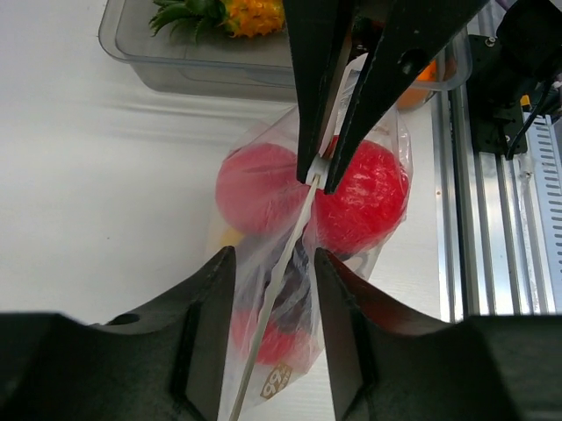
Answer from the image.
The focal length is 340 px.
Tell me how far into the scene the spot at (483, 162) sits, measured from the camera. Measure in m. 0.446
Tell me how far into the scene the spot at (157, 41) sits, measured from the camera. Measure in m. 0.457
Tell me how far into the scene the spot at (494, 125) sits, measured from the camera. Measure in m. 0.457
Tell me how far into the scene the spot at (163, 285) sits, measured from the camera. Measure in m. 0.371
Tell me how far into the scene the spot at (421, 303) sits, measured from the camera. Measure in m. 0.379
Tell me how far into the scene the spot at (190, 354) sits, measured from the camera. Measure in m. 0.072
